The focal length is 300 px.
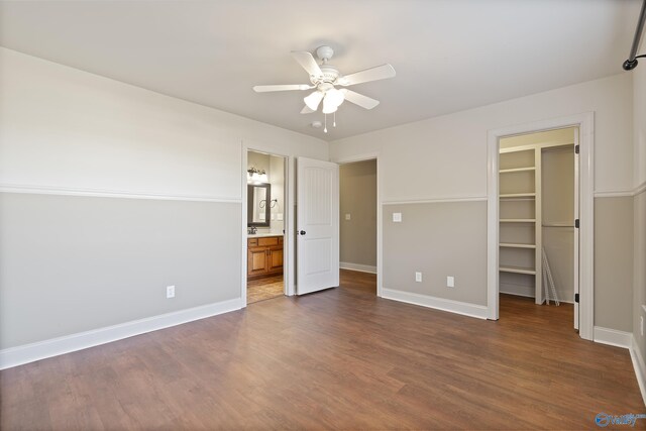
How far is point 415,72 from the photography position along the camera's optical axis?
2676mm

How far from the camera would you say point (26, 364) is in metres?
2.33

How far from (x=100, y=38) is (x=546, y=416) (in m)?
3.88

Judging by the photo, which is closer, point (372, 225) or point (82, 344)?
point (82, 344)

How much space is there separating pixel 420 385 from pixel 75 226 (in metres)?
3.09

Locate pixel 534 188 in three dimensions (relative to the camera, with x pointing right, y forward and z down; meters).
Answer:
(3.04, 4.29, -0.39)

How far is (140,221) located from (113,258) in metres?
0.42

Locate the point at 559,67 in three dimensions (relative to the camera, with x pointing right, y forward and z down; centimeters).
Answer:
(206, 260, -129)

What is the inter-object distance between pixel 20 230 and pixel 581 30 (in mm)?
4440

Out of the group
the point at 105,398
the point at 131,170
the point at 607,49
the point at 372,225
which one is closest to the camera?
the point at 105,398

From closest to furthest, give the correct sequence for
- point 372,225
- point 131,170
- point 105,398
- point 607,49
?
point 105,398 < point 607,49 < point 131,170 < point 372,225

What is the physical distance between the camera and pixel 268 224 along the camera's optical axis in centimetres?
635

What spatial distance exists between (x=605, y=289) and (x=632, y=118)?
155 centimetres

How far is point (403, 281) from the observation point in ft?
13.7

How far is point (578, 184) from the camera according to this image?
293 centimetres

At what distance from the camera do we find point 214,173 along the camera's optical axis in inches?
141

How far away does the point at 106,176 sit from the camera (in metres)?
2.80

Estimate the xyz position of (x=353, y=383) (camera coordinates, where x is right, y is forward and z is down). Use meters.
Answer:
(0.21, 2.08, 1.17)

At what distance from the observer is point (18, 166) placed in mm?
2371

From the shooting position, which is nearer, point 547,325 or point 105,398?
point 105,398

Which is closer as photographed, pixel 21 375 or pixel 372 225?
pixel 21 375

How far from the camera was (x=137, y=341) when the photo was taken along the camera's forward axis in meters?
2.78

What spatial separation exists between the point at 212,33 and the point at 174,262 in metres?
2.27
